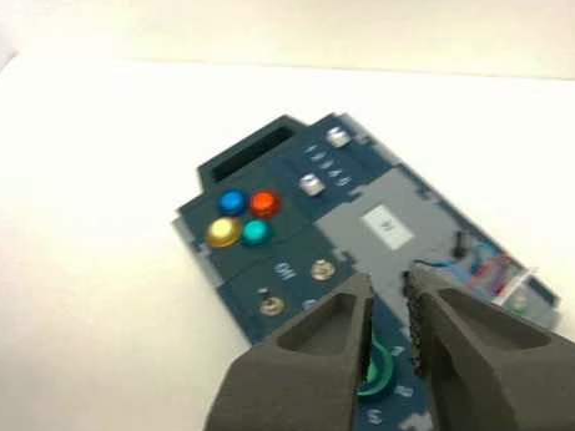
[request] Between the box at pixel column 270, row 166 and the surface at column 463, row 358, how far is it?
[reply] It comes to 48 centimeters.
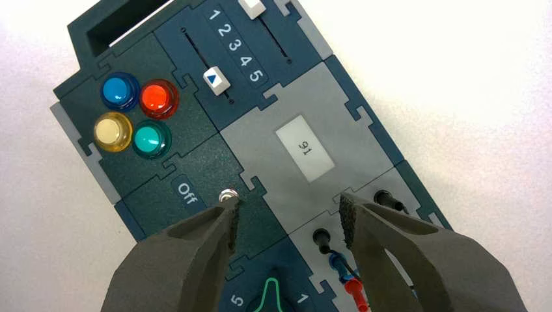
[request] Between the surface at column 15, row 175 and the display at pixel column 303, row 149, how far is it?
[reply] It comes to 27 centimeters.
